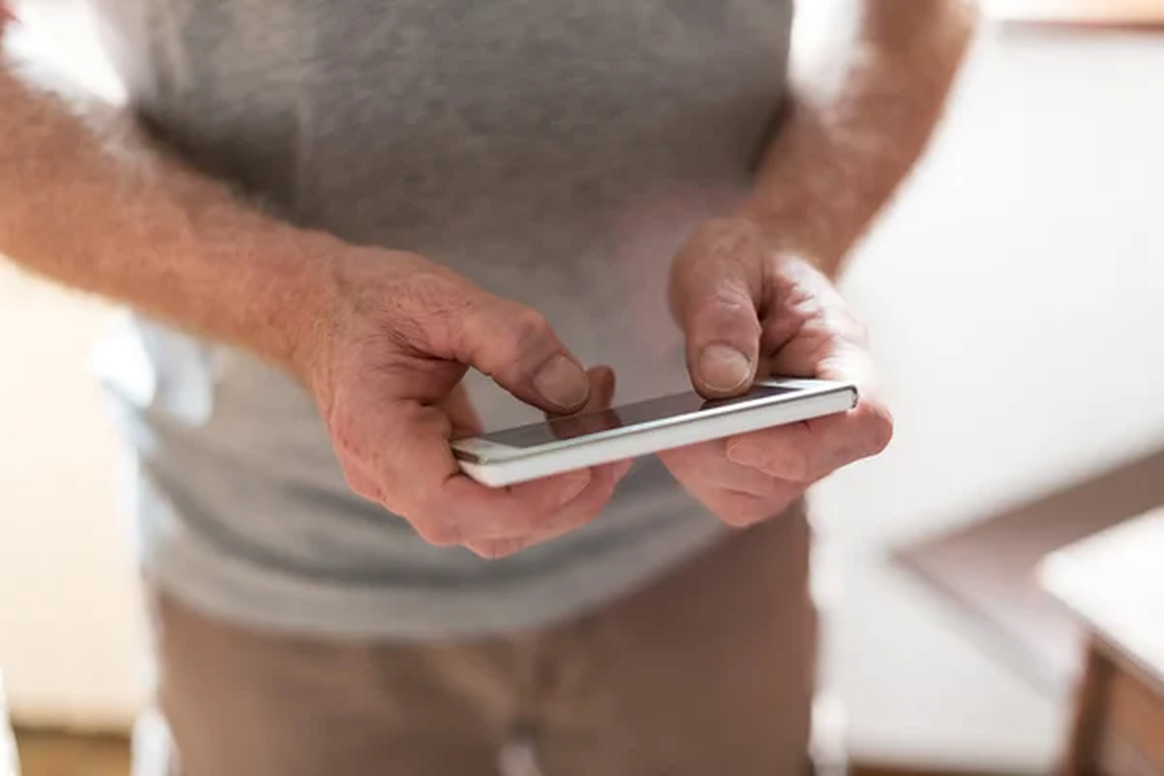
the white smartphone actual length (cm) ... 13.8
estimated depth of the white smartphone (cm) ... 61.4
